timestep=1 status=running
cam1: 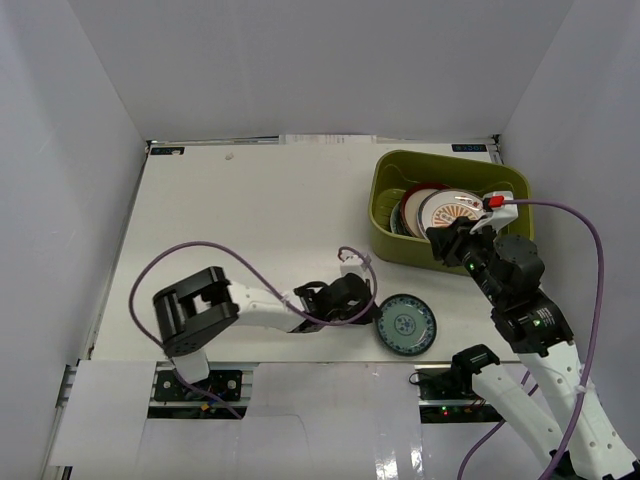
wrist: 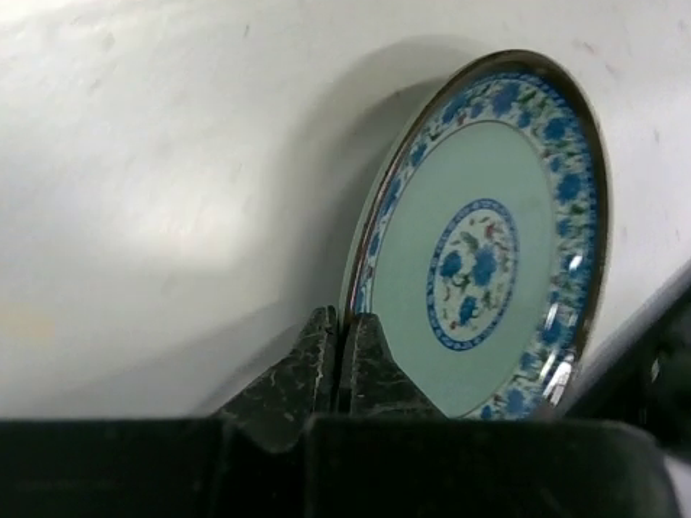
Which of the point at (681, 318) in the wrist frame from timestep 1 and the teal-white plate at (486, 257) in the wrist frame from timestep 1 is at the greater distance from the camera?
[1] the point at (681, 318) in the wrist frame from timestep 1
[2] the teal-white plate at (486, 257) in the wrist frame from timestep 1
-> [1]
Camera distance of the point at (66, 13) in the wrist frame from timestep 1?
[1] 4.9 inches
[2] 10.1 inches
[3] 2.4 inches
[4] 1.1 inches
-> [1]
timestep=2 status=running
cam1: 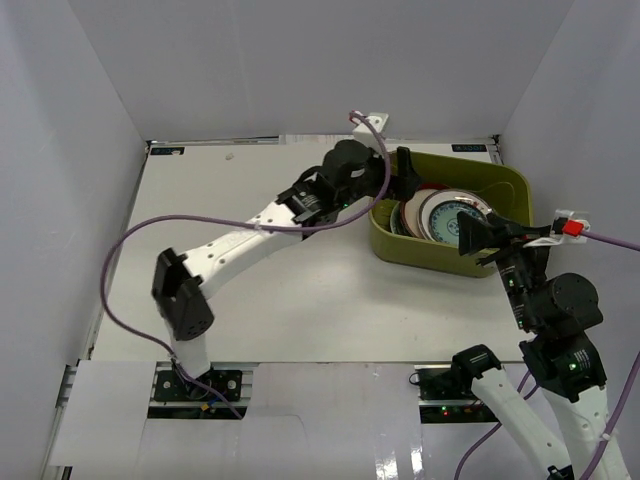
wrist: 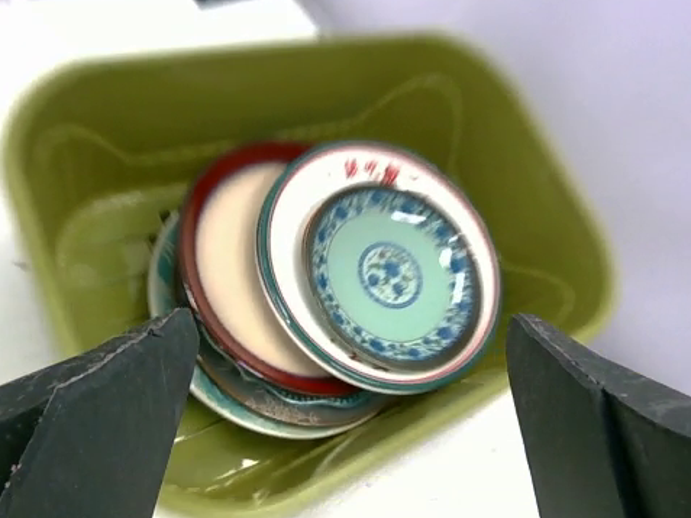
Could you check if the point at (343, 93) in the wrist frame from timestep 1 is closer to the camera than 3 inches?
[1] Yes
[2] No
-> [2]
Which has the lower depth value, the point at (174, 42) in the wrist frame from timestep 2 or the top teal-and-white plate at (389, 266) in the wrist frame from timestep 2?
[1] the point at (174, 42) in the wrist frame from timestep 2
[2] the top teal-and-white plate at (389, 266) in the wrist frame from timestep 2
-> [2]
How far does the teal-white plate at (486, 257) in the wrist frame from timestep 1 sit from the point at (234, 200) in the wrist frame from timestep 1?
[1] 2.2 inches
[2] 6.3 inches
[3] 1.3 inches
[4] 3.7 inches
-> [4]
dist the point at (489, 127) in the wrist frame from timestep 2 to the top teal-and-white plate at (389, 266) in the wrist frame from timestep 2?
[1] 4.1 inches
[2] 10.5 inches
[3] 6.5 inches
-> [3]
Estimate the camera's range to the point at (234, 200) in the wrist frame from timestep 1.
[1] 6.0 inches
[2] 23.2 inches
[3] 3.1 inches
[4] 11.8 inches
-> [1]
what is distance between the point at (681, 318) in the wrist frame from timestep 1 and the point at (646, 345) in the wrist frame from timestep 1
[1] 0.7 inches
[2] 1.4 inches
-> [2]
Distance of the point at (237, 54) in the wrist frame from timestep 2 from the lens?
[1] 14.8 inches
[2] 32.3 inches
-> [1]
